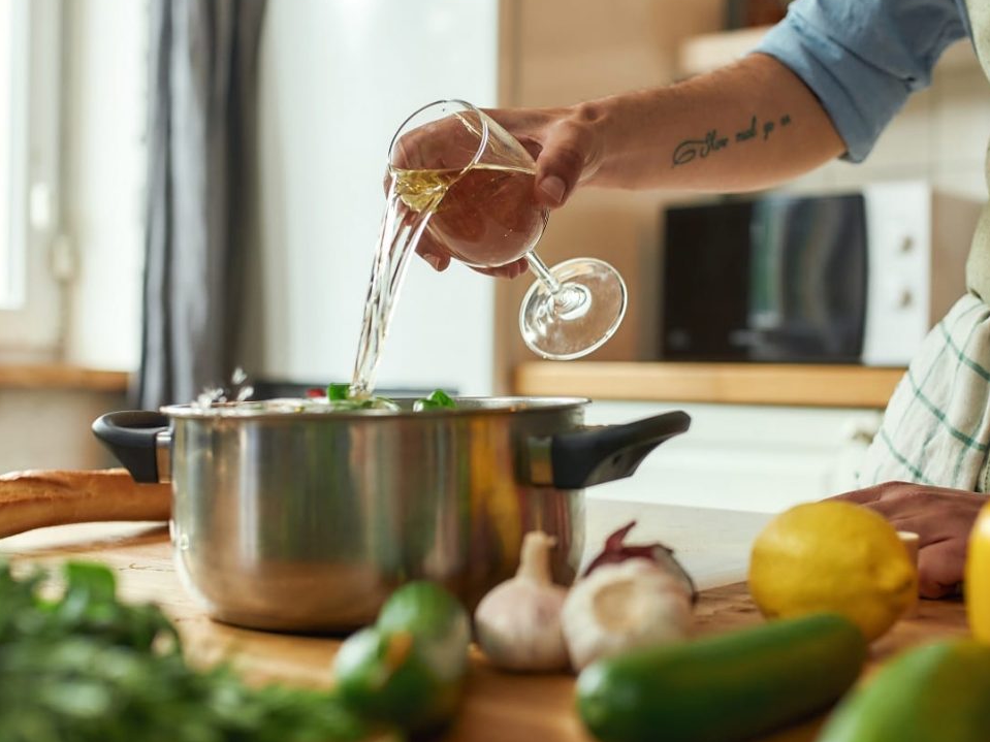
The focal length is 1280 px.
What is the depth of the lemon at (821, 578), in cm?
63.2
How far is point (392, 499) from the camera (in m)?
0.65
